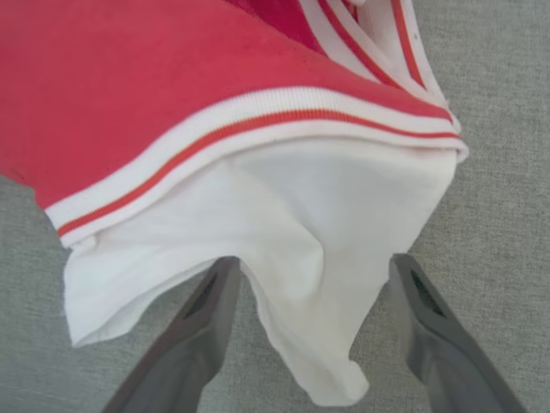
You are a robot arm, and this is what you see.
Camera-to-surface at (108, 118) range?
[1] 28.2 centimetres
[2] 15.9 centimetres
2
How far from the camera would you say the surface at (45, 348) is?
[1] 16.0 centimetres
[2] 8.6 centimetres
1
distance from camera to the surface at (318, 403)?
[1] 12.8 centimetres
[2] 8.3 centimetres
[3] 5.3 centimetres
1
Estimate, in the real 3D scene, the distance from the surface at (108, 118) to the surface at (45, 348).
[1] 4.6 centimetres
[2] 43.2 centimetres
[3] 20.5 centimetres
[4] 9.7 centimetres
4
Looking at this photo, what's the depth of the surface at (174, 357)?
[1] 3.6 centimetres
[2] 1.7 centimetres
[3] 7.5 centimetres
3
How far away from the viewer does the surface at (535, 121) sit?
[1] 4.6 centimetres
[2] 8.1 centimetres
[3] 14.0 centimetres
3
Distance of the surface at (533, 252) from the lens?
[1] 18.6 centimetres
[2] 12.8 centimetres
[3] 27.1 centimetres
2
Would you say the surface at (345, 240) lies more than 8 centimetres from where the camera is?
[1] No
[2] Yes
2
